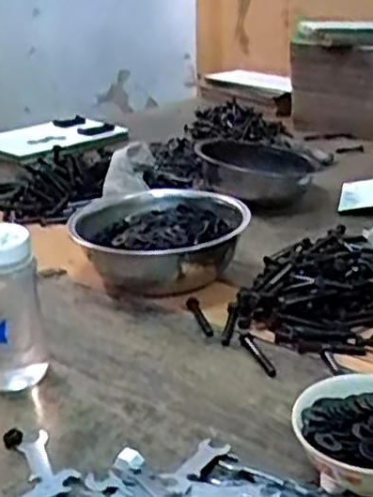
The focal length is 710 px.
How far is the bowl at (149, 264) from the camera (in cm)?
104.1
